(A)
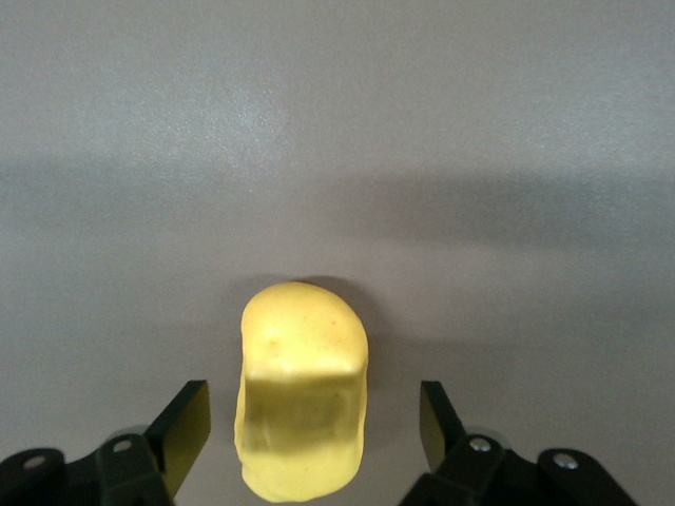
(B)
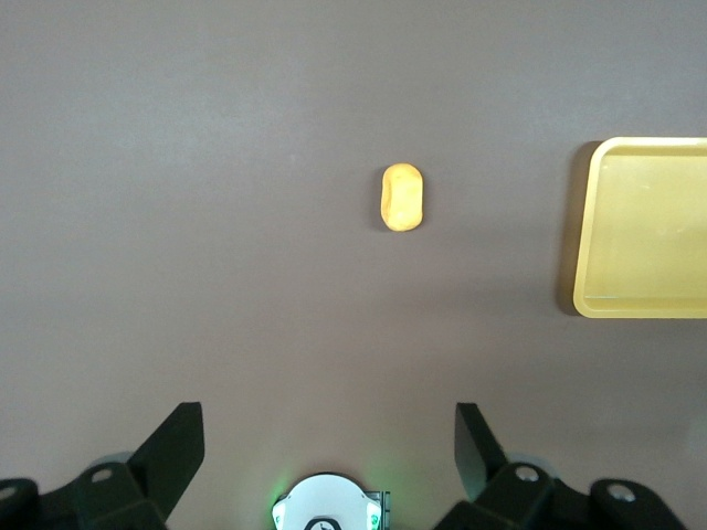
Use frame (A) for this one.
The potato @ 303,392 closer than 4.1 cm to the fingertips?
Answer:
Yes.
